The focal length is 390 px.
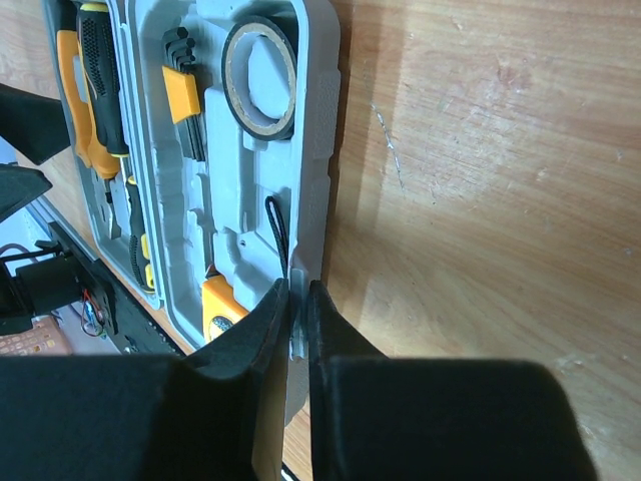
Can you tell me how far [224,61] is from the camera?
14.4 cm

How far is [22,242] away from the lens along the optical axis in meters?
0.693

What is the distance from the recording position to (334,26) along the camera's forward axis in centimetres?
11.8

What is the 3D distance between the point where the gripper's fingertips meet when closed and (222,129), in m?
0.075

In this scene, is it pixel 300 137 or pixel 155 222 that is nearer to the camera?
pixel 300 137

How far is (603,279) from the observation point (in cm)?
9.9

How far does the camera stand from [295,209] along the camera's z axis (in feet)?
0.446

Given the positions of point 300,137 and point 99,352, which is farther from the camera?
point 99,352

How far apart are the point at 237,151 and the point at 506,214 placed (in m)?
0.104

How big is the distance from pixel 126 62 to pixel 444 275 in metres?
0.179

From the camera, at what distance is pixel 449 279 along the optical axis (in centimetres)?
13.2

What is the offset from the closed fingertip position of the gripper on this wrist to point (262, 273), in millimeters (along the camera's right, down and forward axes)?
(-20, -3, 38)

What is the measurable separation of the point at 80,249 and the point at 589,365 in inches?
20.94

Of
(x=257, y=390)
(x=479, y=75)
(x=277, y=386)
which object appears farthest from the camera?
(x=479, y=75)

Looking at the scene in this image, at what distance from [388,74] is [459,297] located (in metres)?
0.077

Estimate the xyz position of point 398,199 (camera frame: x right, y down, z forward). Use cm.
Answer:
(2.8, -1.3, 13.6)

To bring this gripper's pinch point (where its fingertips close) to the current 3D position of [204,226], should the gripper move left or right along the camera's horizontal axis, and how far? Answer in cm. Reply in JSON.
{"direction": "left", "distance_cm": 5.3}

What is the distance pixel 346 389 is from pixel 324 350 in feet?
0.167

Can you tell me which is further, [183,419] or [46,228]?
[46,228]

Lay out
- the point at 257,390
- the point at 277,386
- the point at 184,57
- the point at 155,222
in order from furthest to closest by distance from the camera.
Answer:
the point at 155,222, the point at 184,57, the point at 277,386, the point at 257,390

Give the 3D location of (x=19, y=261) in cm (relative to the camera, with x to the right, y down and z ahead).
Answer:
(-39.3, 3.0, 50.7)

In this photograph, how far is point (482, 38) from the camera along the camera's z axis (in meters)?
0.102

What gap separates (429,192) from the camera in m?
0.127

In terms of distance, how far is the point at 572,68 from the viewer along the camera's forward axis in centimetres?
9.1

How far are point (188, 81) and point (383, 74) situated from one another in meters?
0.092

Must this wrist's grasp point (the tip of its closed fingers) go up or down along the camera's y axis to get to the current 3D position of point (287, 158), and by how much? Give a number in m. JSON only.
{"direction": "up", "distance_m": 0.050}

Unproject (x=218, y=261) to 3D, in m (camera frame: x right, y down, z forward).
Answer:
(-0.052, 0.012, 0.204)
